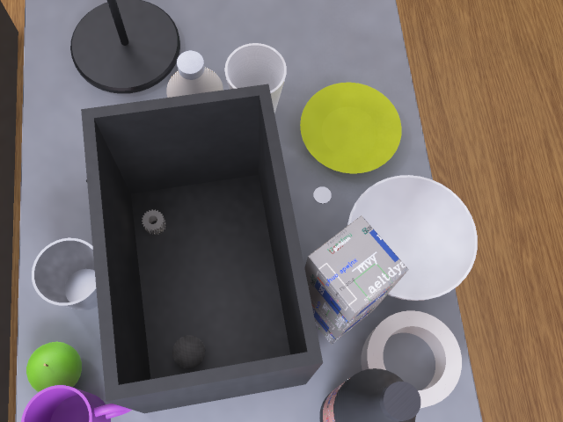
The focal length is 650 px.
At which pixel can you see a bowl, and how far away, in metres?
(421, 233), 0.884 metres

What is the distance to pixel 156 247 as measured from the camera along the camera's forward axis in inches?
34.02

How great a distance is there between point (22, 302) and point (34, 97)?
29.9 cm

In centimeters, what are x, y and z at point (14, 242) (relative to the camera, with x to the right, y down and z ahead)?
(-61.4, 7.2, 150.4)

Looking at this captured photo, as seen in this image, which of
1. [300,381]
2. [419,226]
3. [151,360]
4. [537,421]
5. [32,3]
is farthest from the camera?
[537,421]

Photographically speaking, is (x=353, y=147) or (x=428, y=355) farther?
(x=353, y=147)

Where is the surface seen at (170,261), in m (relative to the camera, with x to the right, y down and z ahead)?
(-0.146, 0.066, 0.858)

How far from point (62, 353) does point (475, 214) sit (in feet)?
3.588

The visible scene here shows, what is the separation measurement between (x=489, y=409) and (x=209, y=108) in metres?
1.037

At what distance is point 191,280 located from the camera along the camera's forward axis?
0.851 m

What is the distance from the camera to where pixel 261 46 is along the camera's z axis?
85.3 cm

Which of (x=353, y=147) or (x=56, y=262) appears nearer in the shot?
(x=56, y=262)

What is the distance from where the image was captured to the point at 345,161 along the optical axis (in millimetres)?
910

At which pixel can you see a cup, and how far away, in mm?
(66,274), 836 mm

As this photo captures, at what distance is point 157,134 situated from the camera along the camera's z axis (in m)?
0.745

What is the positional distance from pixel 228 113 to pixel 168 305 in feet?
0.882

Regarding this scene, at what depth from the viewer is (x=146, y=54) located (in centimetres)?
95.1

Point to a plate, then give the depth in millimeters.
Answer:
(350, 127), 934 millimeters

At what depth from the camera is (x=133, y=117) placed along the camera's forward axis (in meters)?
0.698

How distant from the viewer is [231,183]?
2.951 ft

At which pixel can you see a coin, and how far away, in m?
(322, 195), 0.899 m
